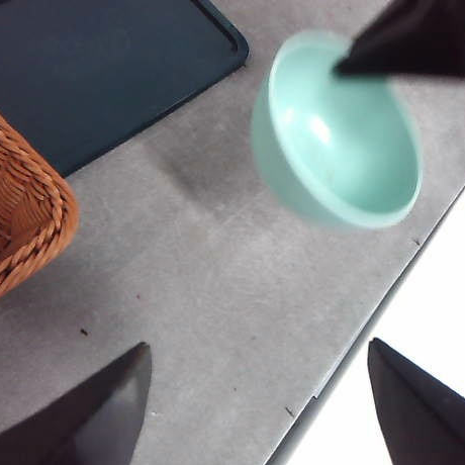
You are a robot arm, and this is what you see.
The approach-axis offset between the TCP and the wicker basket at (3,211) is 7.2 inches.
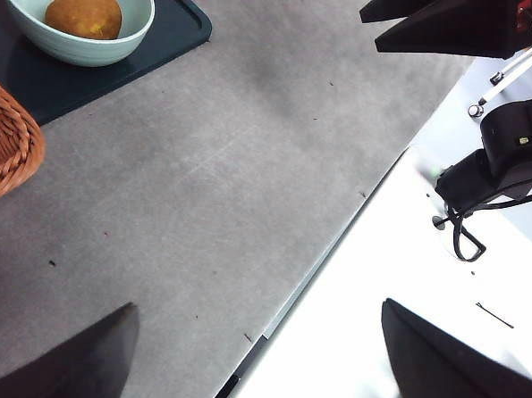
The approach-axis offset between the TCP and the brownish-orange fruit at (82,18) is 10.6 inches.
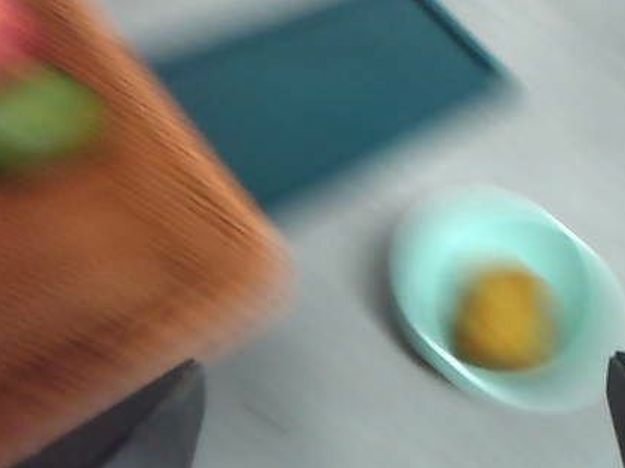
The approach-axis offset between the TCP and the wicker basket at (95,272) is 8.9 inches.
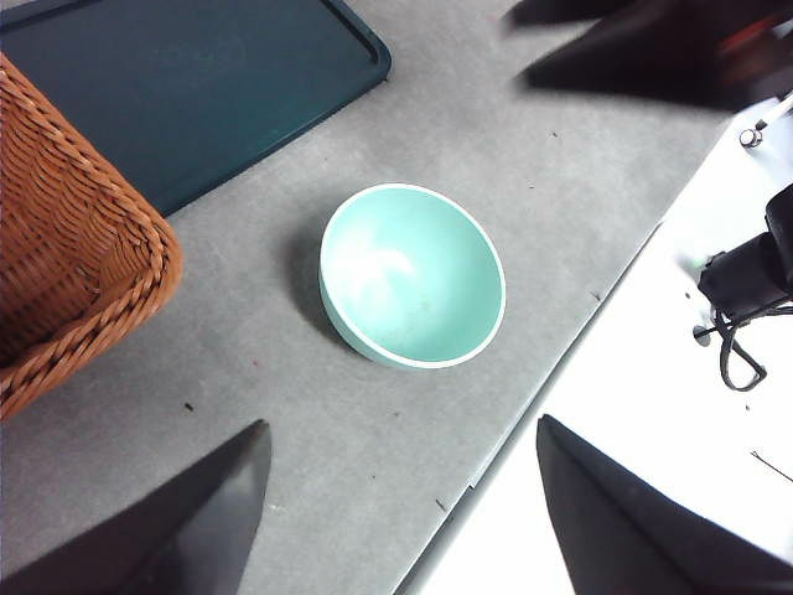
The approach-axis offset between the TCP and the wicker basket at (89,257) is 7.2 inches.
